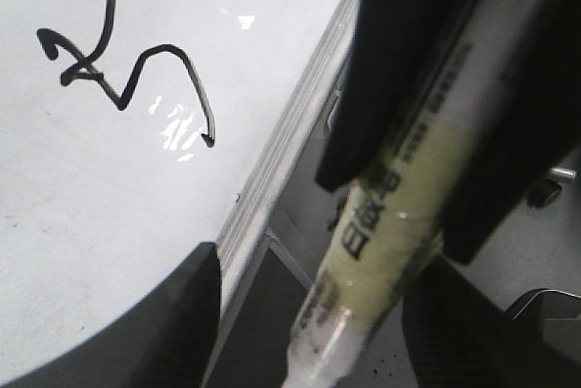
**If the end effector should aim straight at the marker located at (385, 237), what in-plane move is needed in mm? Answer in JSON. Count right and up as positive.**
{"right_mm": 13, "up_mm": 26}

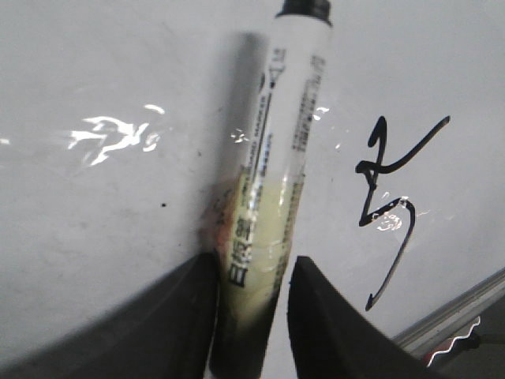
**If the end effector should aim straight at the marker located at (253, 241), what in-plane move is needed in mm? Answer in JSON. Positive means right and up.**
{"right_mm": 0, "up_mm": 23}

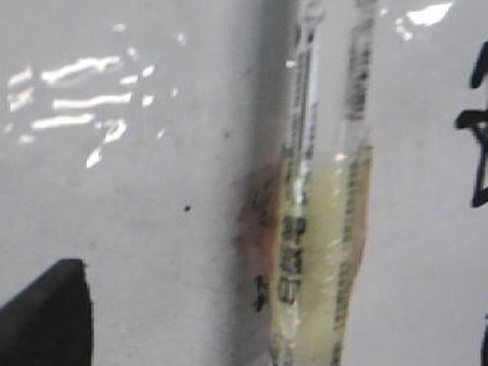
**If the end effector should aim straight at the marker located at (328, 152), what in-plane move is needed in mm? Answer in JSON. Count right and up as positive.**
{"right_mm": 8, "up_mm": 13}

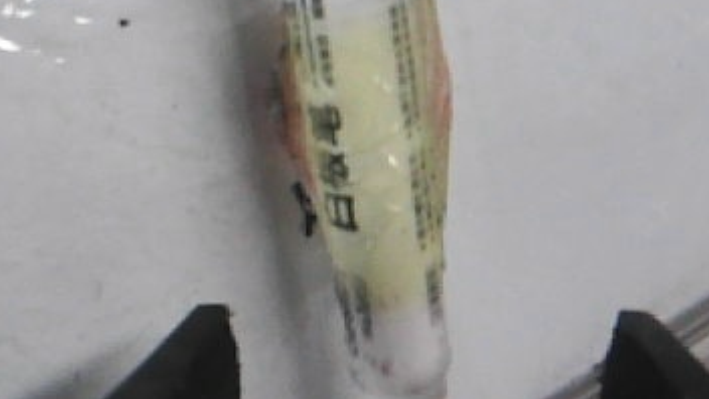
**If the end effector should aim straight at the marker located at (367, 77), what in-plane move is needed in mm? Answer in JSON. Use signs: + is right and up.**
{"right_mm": -7, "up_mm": 28}

